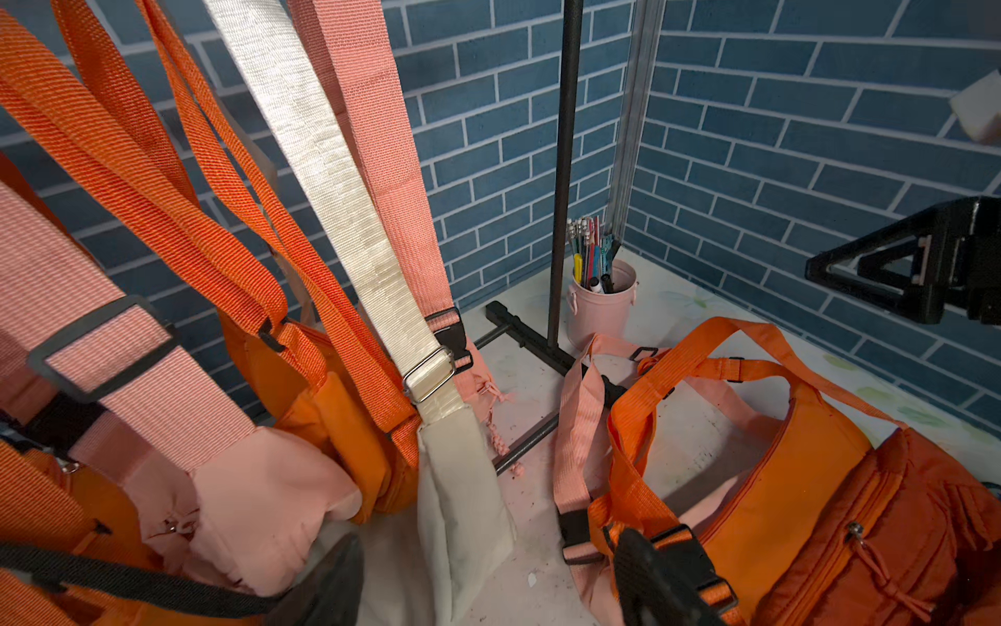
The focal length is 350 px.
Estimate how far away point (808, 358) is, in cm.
53.4
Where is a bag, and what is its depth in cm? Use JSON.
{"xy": [773, 514], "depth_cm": 33.4}
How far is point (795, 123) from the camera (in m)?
0.495
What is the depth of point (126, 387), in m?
0.174
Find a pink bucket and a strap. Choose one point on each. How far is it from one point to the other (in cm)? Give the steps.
Pink bucket: pixel (599, 311), depth ≈ 50.9 cm
Strap: pixel (272, 61), depth ≈ 16.8 cm
Difference across the image ≈ 28.0 cm
Depth difference = 50.9 − 16.8 = 34.1 cm
Straight-line distance = √(difference across the image² + depth difference²) = √(28.0² + 34.1²) = 44.1 cm
